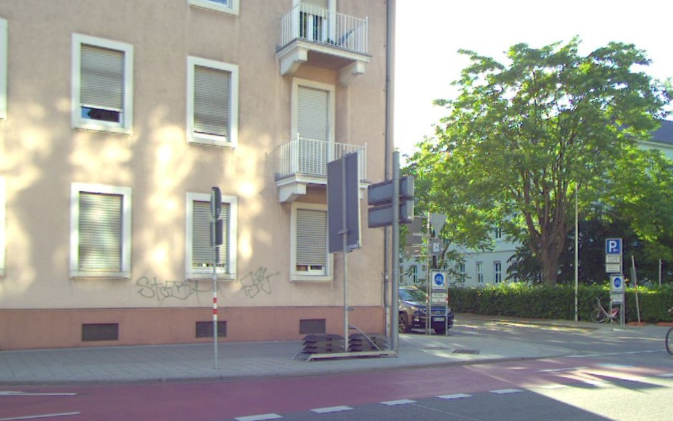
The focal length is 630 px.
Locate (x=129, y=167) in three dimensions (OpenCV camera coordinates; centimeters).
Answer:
(-510, -101, 1550)

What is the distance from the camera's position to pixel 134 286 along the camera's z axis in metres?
15.3

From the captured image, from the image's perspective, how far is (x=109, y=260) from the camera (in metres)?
15.2

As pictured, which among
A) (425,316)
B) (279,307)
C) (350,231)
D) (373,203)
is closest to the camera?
(350,231)

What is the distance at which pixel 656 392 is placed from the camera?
337 inches

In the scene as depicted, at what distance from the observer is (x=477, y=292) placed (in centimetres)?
3642

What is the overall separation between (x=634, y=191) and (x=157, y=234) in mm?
23185

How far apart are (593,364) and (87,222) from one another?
11.5 metres

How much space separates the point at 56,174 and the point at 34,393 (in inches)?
298

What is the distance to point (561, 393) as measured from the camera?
328 inches

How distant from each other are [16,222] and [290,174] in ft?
21.9

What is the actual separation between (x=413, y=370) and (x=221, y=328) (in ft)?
23.4

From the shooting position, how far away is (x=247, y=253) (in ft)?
55.9

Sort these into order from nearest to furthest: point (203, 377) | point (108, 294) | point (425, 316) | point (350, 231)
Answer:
point (203, 377)
point (350, 231)
point (108, 294)
point (425, 316)

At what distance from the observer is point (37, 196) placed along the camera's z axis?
1433 centimetres

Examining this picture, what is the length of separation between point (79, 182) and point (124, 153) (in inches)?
50.6

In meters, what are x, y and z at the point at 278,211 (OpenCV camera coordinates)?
(-1.63, 0.05, 17.61)

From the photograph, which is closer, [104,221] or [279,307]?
[104,221]

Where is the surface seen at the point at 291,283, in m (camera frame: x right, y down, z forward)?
(-1.27, 1.99, 17.66)

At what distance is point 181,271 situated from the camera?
15991 mm

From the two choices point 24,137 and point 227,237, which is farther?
point 227,237

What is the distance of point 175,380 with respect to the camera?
30.6 ft

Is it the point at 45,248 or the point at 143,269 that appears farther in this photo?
the point at 143,269
